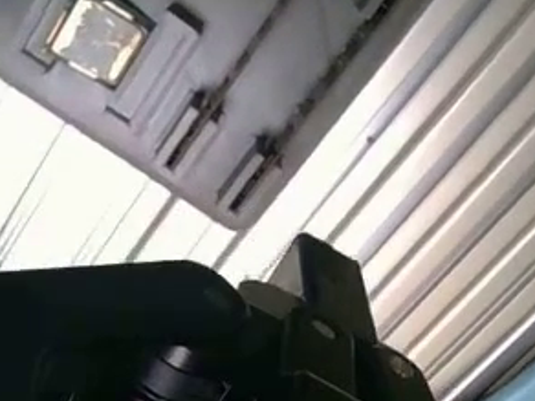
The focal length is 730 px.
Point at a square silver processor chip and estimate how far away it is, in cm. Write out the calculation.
Location: (98, 37)
Endpoints: (76, 71), (120, 3)
Span in the image = √((120 - 76)² + (71 - 3)²) = 81 px
Real span ≈ 3.6 cm
Distance = focal length · real span / span in the image = 730 · 3.6 / 81 = 32.4 cm
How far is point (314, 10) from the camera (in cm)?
31.9
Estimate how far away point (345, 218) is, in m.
0.378
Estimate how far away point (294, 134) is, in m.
0.346
